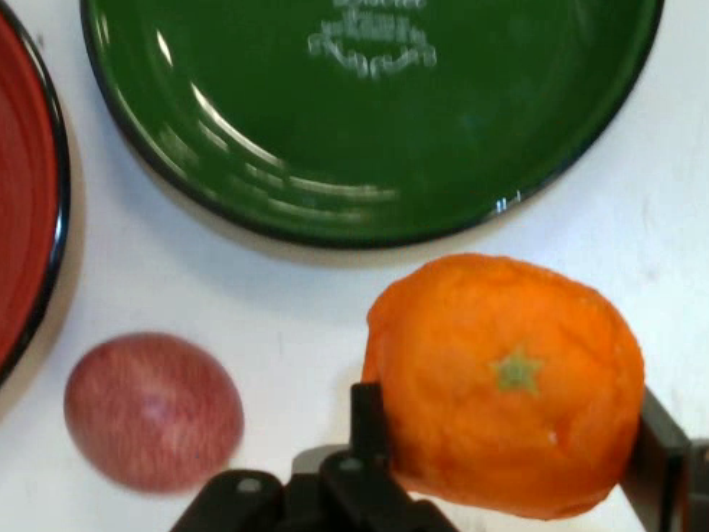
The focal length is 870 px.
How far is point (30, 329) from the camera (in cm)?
33.0
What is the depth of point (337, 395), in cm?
34.9
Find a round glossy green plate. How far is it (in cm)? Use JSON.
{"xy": [373, 80], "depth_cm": 36.2}
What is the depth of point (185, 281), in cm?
36.2
